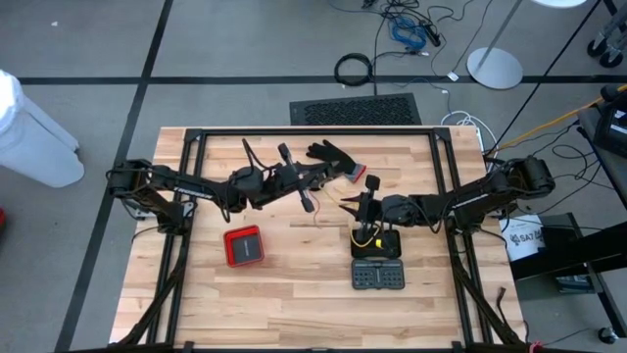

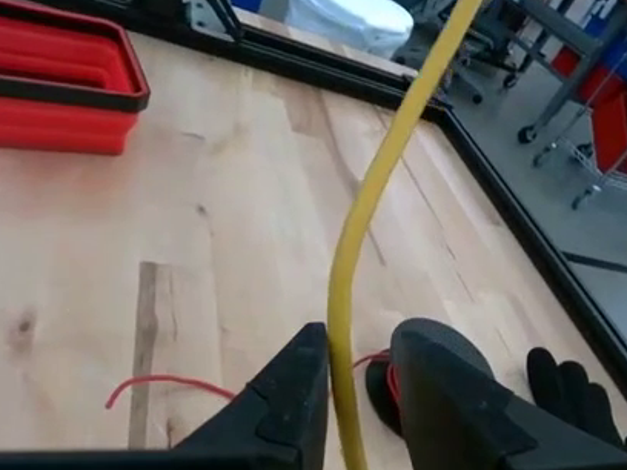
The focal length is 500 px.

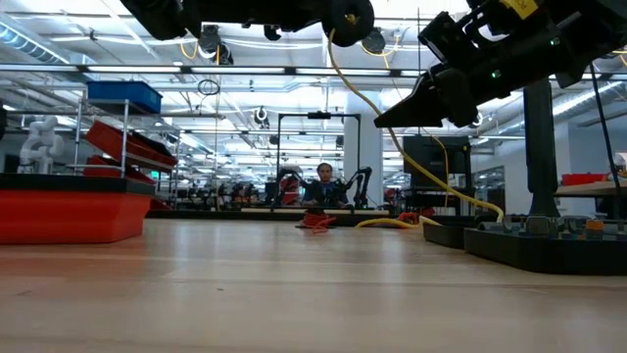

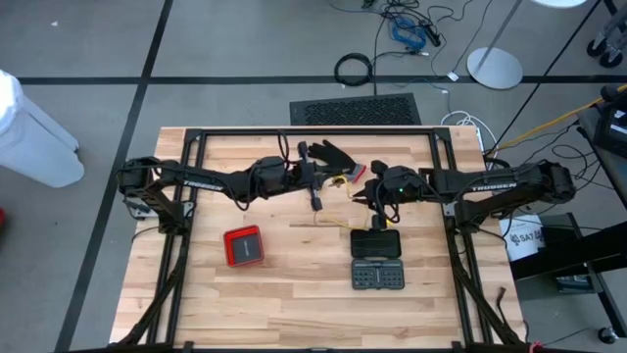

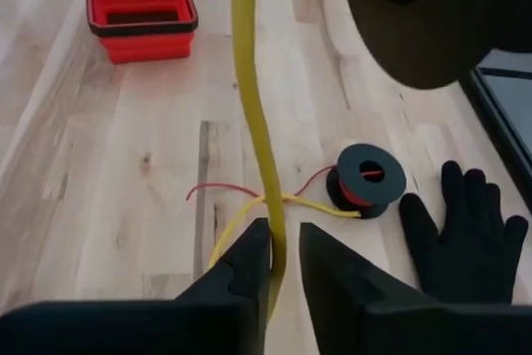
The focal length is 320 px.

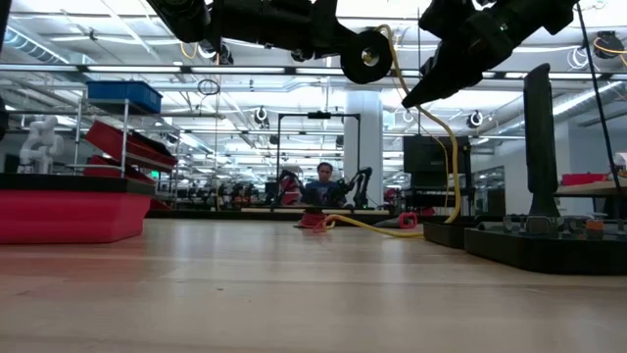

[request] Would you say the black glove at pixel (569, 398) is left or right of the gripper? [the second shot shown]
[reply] right
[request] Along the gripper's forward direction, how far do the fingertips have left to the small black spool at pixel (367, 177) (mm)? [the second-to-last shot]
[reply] 189
